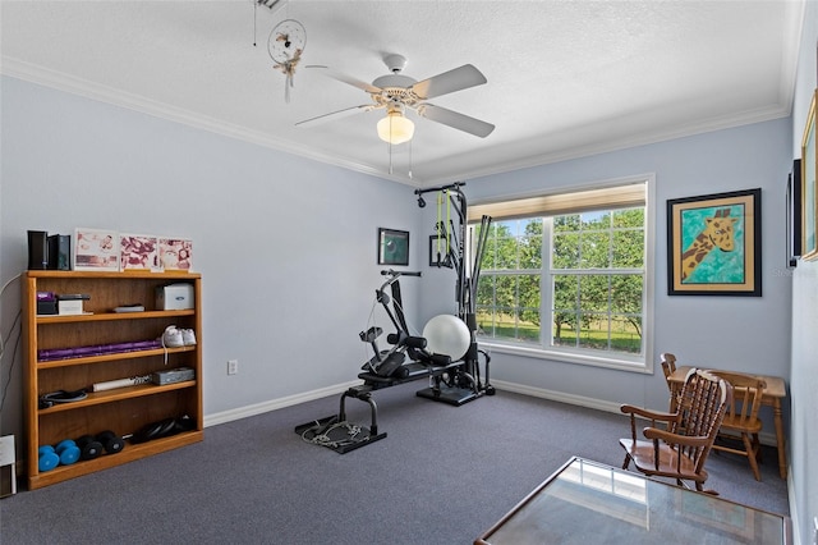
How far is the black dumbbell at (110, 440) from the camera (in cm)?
289.5
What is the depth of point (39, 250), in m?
2.623
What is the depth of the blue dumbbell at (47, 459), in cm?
262.3
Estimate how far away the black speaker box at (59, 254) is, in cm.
271.7
